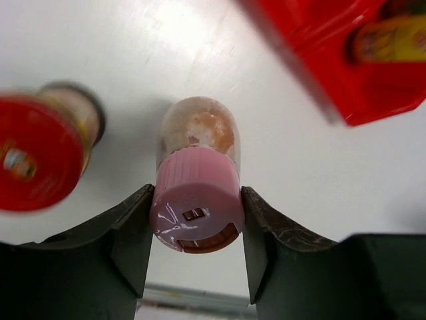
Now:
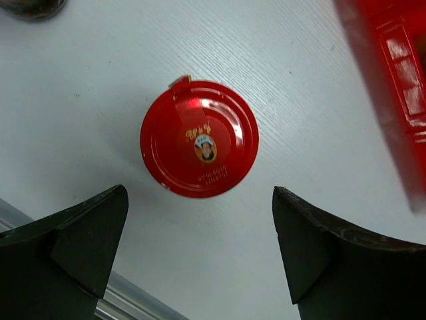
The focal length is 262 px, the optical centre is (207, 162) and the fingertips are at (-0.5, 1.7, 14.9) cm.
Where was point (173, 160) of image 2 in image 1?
out of view
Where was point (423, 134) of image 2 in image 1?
[318, 43]
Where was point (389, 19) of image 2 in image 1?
out of view
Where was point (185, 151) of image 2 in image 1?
out of view
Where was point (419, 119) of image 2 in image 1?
[310, 29]
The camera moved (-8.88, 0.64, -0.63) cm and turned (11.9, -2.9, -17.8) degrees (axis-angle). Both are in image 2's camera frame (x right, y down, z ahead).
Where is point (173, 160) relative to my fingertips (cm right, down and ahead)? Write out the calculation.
In image 1: out of view, so can't triangulate
Depth by eye ≈ 14.2 cm
Right of the camera = (x - centre x) * depth / focal length = (173 - 207) * 14.2 / 262 = -1.8 cm
Down from the camera = (y - centre y) * depth / focal length = (160 - 162) * 14.2 / 262 = -0.1 cm
From the fingertips = (right, down, depth) - fingertips = (-1.8, -0.1, 14.2) - (-0.5, 1.7, 14.9) = (-1.3, -1.8, -0.7) cm
Between the fingers? maybe
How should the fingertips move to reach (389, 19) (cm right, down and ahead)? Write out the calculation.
In image 1: out of view, so can't triangulate
Depth by eye ≈ 23.4 cm
Right of the camera ≈ 16.4 cm
Down from the camera ≈ -13.0 cm
From the fingertips = (right, down, depth) - fingertips = (16.4, -13.0, 23.4) - (-0.5, 1.7, 14.9) = (16.9, -14.7, 8.5) cm
Between the fingers? no
